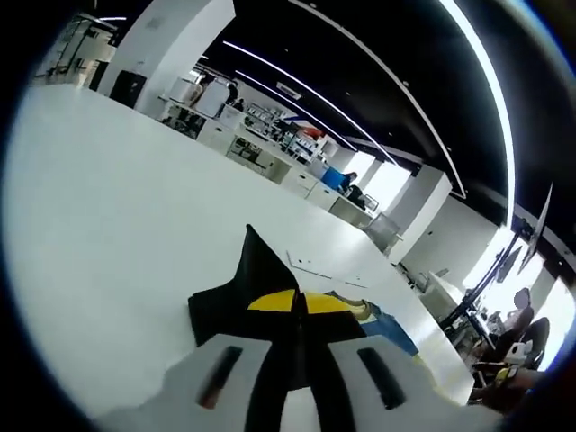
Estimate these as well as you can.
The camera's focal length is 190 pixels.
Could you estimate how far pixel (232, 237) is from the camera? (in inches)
Around 14.5 in.

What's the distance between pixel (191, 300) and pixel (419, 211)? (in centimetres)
448.5 cm or so.

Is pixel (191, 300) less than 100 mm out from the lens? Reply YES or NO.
NO

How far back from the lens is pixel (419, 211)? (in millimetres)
Depth: 3623 mm.

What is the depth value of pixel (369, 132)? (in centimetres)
482.1 cm or so.

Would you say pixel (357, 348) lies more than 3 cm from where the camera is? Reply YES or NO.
YES

